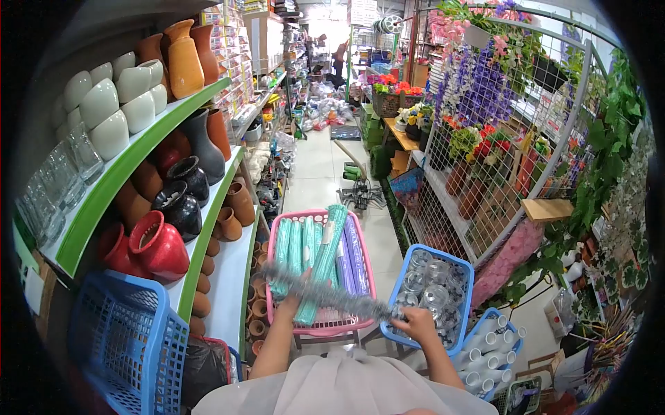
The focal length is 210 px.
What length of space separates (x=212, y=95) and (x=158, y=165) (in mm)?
301

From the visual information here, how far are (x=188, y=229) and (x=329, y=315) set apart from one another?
0.529m

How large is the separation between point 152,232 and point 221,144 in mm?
469

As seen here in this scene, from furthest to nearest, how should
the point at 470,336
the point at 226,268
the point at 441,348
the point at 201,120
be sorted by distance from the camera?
the point at 226,268 → the point at 470,336 → the point at 201,120 → the point at 441,348

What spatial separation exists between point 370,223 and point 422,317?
1.548m

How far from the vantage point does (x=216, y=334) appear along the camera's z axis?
26.29 inches

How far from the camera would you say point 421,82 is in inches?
80.88

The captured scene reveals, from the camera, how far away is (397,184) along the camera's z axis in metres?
1.469

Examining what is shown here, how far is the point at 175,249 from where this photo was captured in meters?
0.389

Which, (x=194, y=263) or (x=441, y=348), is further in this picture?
(x=194, y=263)

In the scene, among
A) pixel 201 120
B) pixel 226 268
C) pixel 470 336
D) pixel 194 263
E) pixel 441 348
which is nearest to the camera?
pixel 441 348

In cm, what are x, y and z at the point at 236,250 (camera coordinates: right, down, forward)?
(-51.3, 22.7, 98.1)

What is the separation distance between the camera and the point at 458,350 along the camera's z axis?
0.527 metres

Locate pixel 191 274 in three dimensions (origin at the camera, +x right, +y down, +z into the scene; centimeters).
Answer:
(-38.9, 18.4, 44.7)

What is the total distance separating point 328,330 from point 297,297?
0.159 meters

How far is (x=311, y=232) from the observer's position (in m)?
0.757

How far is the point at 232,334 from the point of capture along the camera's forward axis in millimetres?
671

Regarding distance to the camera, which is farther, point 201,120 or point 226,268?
point 226,268

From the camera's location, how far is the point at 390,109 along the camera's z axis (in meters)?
1.916

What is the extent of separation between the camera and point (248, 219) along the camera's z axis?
1047 mm

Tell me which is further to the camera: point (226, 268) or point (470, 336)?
point (226, 268)

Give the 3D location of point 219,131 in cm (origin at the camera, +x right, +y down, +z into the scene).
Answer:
(-47.0, -29.5, 71.8)

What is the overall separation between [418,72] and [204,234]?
2.605m
